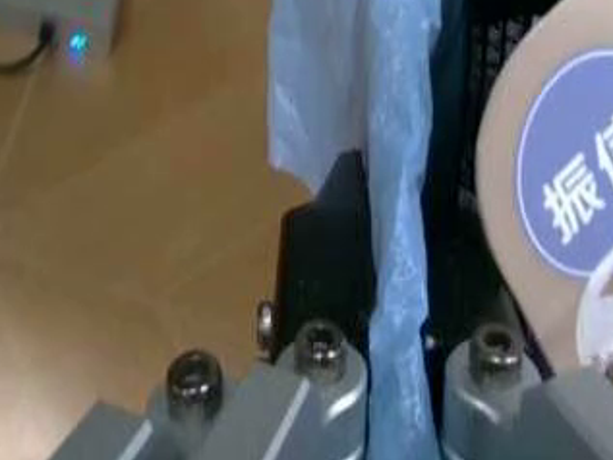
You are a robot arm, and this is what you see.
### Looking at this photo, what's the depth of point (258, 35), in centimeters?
83.6

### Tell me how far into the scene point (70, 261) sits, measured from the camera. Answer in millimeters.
699

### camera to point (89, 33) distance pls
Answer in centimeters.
75.1

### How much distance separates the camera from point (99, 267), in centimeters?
70.5

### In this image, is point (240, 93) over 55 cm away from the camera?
yes

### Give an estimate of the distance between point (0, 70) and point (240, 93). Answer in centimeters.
28.3

